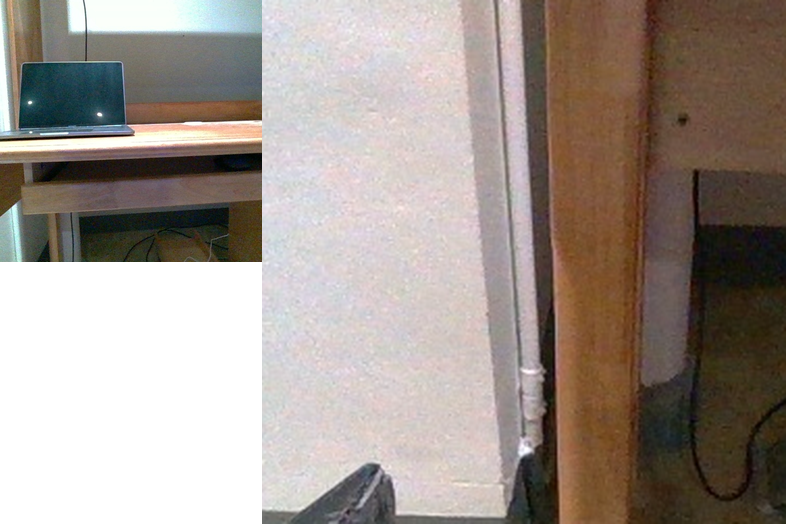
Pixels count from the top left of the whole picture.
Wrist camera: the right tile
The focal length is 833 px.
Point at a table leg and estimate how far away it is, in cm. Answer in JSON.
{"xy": [602, 340], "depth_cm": 39.0}
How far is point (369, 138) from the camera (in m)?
0.651
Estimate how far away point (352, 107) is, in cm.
63.7
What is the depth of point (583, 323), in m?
0.386
